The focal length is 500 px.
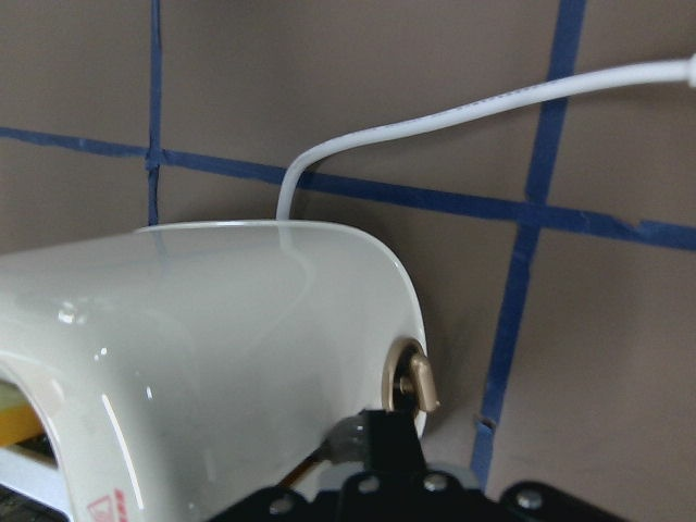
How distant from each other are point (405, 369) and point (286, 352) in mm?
66

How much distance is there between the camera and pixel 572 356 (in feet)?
0.736

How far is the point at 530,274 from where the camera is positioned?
0.227 metres

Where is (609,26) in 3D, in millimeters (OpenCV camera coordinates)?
(100, -90, 195)

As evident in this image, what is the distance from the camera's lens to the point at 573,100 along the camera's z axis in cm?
20.6

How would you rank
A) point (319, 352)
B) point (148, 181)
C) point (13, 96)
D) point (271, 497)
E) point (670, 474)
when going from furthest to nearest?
1. point (13, 96)
2. point (148, 181)
3. point (670, 474)
4. point (319, 352)
5. point (271, 497)

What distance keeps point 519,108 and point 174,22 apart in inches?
8.50

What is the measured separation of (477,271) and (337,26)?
141 millimetres

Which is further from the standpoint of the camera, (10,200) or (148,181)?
(10,200)

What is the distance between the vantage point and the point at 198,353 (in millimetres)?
144

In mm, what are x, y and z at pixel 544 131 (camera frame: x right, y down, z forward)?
(81, -54, 214)

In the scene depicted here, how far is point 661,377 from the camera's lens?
0.208m

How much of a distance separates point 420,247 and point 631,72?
0.115 metres

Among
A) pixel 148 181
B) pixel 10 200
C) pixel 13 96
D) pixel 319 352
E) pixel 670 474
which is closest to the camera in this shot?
pixel 319 352

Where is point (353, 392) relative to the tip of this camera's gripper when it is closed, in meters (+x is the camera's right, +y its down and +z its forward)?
(-0.011, -0.011, 0.025)

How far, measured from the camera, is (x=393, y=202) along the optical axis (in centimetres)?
25.4

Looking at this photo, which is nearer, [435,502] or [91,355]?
[435,502]

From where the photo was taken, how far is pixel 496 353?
241mm

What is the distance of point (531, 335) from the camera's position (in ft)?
0.761

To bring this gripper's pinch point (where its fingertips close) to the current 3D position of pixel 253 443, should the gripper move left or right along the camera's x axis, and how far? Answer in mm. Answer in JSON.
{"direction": "left", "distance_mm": 40}

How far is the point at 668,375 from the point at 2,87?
1.643 feet

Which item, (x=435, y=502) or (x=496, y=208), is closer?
(x=435, y=502)

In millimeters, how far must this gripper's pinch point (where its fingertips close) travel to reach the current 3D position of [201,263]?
88

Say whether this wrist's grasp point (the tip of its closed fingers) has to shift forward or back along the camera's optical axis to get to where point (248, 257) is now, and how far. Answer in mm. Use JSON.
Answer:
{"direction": "forward", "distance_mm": 28}

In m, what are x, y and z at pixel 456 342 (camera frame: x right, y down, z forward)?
(0.051, 0.042, 0.251)

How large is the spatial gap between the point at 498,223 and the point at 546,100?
0.183 ft

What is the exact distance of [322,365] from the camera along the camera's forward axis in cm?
17.4
